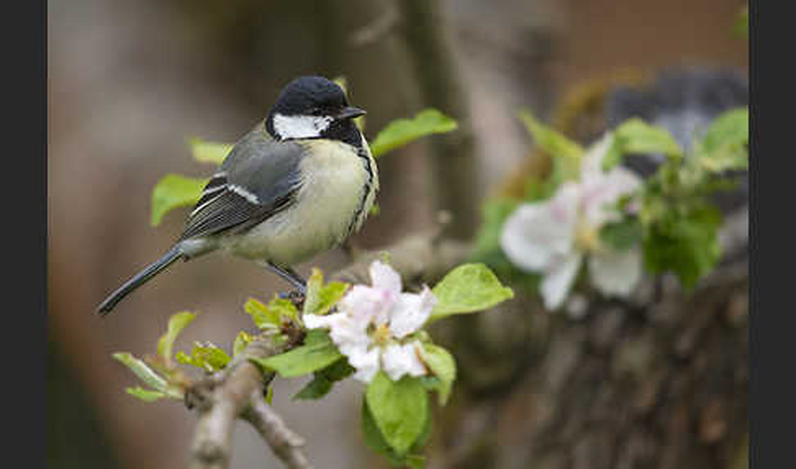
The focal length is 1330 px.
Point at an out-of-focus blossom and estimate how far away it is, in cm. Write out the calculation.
Position in the image: (575, 232)
Edges: (542, 297), (611, 138)
Size in the image = sqrt((611 - 542)^2 + (297 - 138)^2) = 173 px
True size: about 7.0 cm
Depth = focal length * true size / size in the image = 1330 * 7.0 / 173 = 53.8 cm
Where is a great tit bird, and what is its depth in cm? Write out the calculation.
Position in the image: (282, 187)
Edges: (99, 312), (364, 112)
Size in the image = sqrt((364 - 99)^2 + (312 - 112)^2) = 332 px
True size: about 12.0 cm
Depth = focal length * true size / size in the image = 1330 * 12.0 / 332 = 48.1 cm
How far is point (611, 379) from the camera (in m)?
0.601
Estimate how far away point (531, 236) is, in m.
0.539
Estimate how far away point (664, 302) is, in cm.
59.4
